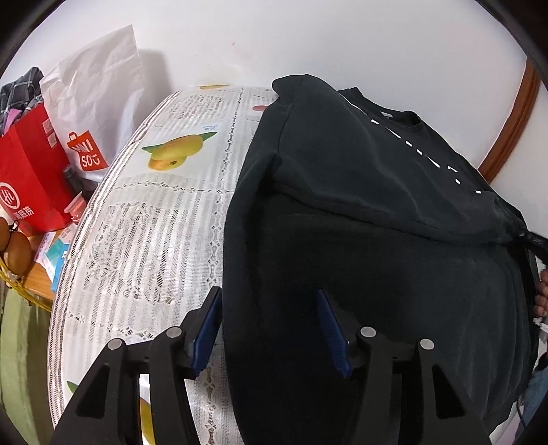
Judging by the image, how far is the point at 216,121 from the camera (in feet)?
0.720

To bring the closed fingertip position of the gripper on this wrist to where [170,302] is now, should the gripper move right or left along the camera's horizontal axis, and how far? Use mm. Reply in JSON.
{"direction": "left", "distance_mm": 57}

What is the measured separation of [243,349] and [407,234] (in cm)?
15.0

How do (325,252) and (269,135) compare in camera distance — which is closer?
(325,252)

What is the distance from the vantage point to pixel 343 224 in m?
0.143

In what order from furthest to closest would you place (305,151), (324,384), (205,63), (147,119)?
(205,63)
(147,119)
(305,151)
(324,384)

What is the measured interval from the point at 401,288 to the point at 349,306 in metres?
0.047

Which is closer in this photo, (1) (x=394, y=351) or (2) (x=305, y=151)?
(1) (x=394, y=351)

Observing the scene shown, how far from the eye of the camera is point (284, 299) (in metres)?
0.112

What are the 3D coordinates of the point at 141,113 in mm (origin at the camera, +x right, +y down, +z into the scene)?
(-235, -224, 280)

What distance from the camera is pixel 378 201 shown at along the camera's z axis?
15.4 centimetres

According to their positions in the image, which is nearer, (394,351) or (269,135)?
(394,351)

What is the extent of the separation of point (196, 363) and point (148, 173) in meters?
0.157

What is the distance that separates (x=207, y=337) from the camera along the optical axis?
0.081 metres

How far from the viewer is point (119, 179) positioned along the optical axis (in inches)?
5.84

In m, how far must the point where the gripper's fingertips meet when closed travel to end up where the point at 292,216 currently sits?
0.050

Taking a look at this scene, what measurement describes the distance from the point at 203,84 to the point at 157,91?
97 millimetres

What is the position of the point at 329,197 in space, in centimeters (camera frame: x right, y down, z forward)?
(4.2, -2.8, 14.6)

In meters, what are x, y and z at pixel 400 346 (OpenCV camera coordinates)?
(0.053, 0.045, 0.066)

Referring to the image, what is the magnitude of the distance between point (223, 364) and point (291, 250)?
7.7 cm

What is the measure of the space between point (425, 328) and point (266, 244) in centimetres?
13.2

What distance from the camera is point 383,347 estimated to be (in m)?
0.065

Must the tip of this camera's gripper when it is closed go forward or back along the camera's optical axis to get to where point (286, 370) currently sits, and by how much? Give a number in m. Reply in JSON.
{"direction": "back", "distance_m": 0.037}

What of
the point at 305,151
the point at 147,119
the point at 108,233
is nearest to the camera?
the point at 108,233

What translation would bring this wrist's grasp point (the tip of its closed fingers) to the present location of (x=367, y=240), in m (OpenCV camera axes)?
(0.068, -0.032, 0.010)

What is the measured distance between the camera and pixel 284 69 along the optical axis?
30.0cm

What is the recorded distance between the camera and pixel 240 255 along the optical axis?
0.113 meters
